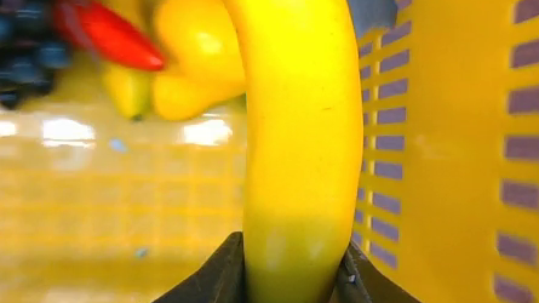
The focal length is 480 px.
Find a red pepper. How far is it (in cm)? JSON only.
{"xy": [87, 23], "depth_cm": 25.1}
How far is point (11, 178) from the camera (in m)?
0.312
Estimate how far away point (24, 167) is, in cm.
31.3
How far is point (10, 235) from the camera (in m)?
0.315
